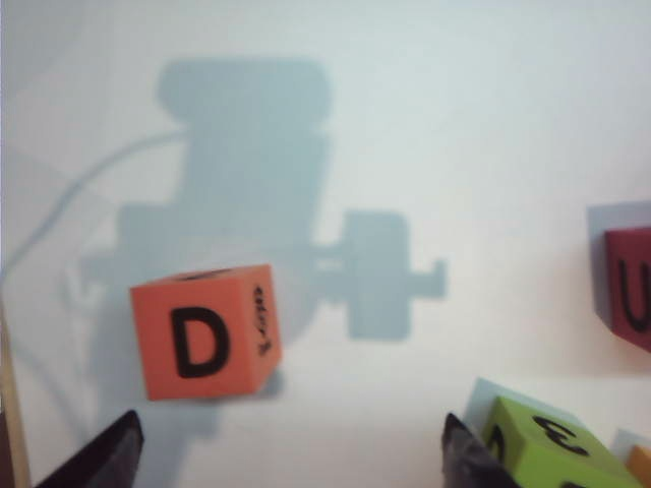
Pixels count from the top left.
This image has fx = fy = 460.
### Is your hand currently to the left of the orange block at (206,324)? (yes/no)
no

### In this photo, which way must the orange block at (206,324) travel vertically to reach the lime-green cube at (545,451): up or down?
down

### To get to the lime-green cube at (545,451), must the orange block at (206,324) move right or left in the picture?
right

